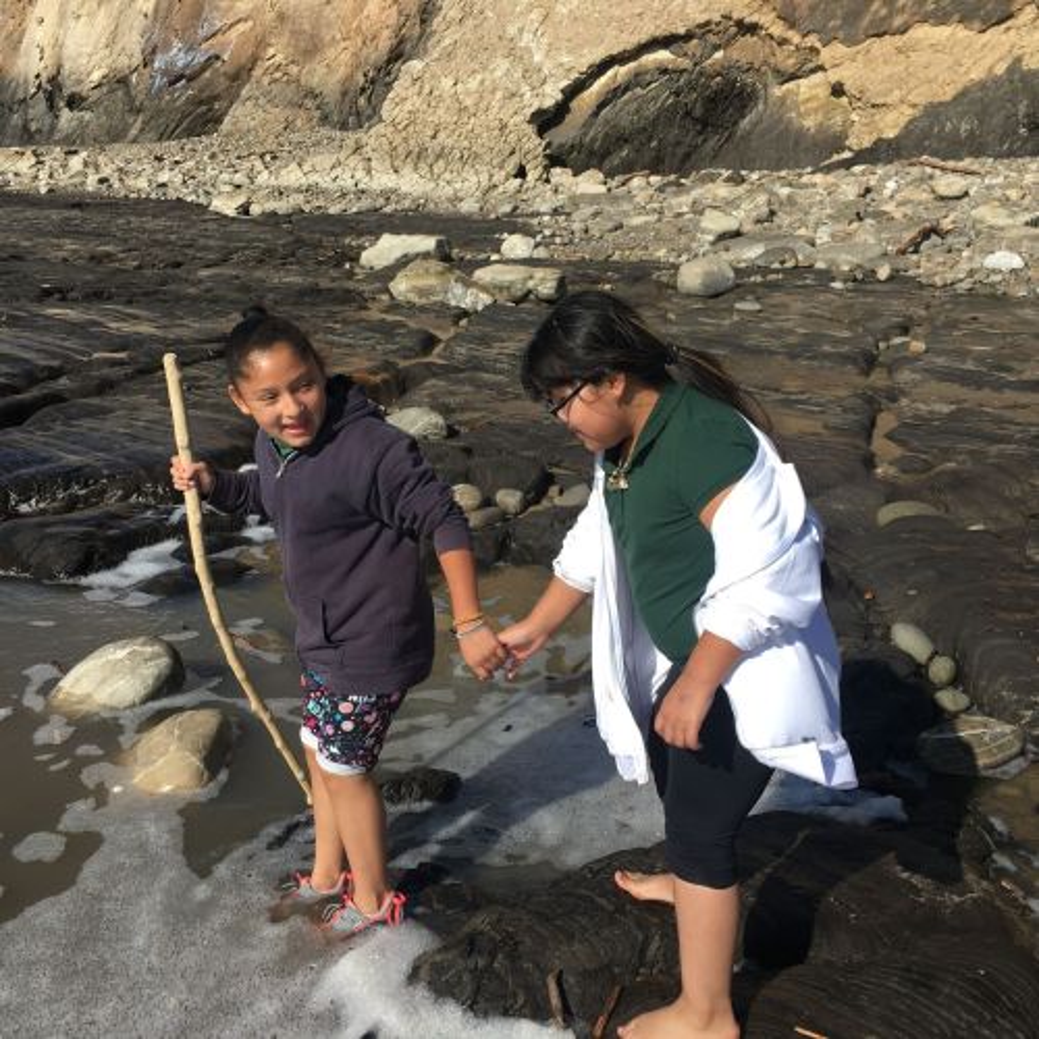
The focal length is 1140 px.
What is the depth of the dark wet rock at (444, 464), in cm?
651.2
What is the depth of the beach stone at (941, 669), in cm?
413.3
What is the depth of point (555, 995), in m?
2.615
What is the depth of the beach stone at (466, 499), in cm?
605.1
